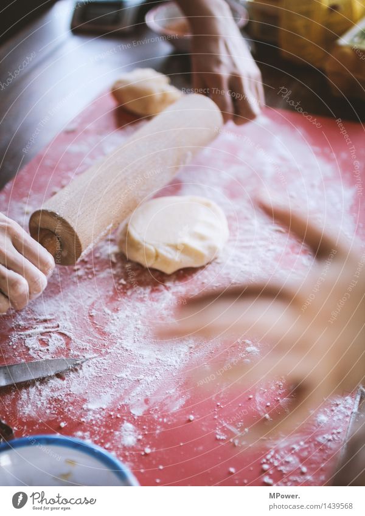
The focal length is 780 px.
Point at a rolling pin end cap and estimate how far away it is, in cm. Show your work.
Location: (55, 236)
Opposite edges: (34, 212), (76, 261)
Apparent size = √((76 − 34)² + (261 − 212)²) = 65 px
True size ≈ 6.0 cm
Depth = focal length × true size / apparent size = 780 × 6.0 / 65 = 72.0 cm
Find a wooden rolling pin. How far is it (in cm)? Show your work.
Location: (124, 178)
Opposite edges: (44, 246), (213, 104)
Apparent size = √((213 − 44)² + (246 − 104)²) = 221 px
True size ≈ 22.0 cm
Depth = focal length × true size / apparent size = 780 × 22.0 / 221 = 77.6 cm
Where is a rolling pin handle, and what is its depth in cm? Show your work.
Location: (50, 242)
Opposite edges: (41, 229), (57, 253)
Apparent size = √((57 − 41)² + (253 − 229)²) = 29 px
True size ≈ 2.7 cm
Depth = focal length × true size / apparent size = 780 × 2.7 / 29 = 72.6 cm
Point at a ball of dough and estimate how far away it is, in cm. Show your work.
Location: (174, 233)
Opposite edges: (119, 241), (227, 225)
Apparent size = √((227 − 119)² + (241 − 225)²) = 109 px
True size ≈ 10.9 cm
Depth = focal length × true size / apparent size = 780 × 10.9 / 109 = 78.0 cm
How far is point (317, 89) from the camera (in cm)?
100.6
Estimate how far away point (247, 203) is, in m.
0.845
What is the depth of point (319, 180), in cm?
86.7
